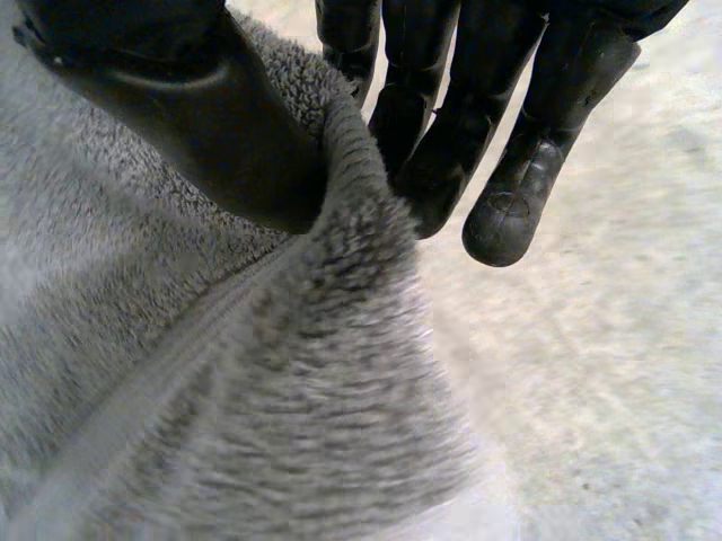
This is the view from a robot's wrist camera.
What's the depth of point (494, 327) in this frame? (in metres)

0.678

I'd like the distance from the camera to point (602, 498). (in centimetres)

63.3

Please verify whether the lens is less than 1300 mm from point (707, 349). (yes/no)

yes

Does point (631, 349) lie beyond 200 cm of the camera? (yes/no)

no

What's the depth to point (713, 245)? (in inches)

22.0

